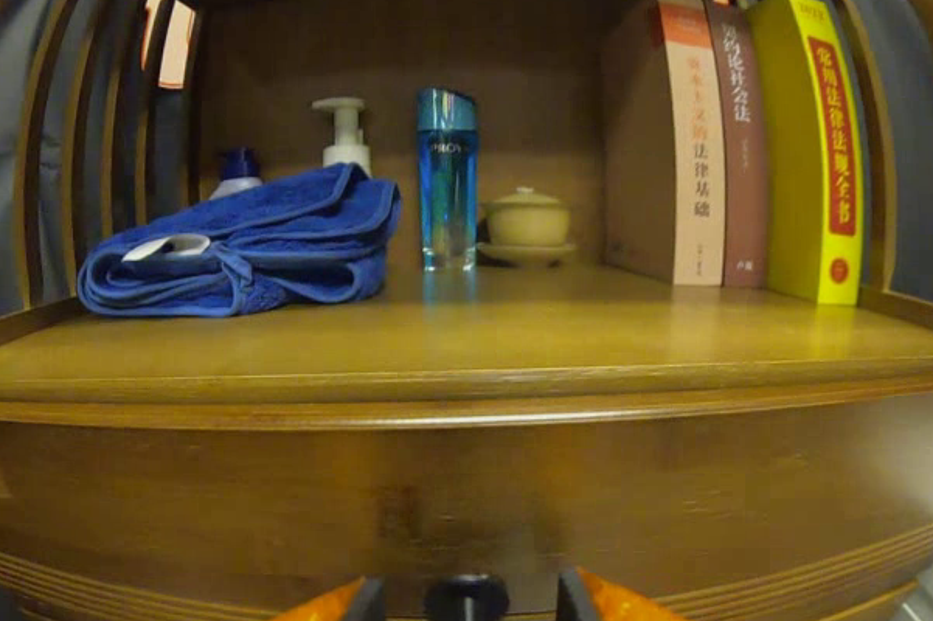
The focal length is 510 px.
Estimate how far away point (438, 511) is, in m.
0.137
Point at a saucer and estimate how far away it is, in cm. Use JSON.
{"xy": [519, 255], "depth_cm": 41.1}
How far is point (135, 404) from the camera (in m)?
0.143
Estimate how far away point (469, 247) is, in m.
0.434
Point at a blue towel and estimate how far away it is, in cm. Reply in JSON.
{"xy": [298, 232], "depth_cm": 24.6}
